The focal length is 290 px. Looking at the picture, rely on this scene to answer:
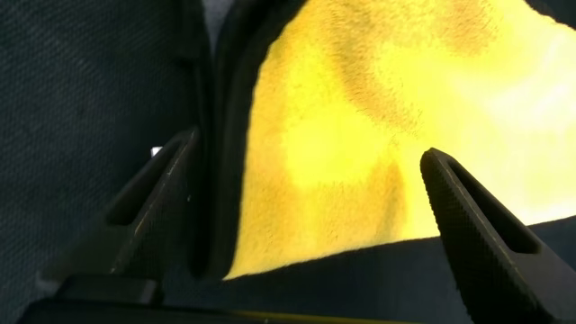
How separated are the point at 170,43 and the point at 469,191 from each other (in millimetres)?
126

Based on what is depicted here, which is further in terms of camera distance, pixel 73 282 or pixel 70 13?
pixel 70 13

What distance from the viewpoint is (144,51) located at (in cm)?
11.7

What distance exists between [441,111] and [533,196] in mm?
106

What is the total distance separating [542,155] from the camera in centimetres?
19.8

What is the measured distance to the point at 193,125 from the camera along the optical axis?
0.408 ft

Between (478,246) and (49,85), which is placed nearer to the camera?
(478,246)

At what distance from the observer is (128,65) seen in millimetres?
115

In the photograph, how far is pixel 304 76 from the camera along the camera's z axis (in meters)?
0.132

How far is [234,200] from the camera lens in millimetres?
125

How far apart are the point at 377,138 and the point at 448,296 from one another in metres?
0.122

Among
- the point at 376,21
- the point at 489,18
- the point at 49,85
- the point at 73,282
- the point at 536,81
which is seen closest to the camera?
the point at 73,282

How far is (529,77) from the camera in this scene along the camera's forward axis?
0.589ft

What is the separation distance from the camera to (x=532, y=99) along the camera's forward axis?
18.6cm

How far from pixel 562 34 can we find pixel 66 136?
27.6cm

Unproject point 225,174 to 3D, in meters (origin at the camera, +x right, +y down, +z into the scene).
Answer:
(-0.024, 0.006, 0.123)

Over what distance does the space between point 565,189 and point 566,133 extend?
4.0cm

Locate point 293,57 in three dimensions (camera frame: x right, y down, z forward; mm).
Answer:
(5, -46, 130)

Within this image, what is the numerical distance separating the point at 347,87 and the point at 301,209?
0.202 ft

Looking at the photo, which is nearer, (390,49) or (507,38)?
(390,49)

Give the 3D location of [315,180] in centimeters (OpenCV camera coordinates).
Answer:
(1.6, 0.9, 13.7)

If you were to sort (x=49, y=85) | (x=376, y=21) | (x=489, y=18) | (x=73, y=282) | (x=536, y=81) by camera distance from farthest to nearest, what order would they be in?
(x=536, y=81), (x=489, y=18), (x=376, y=21), (x=49, y=85), (x=73, y=282)

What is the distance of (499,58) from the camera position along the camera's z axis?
0.167 meters
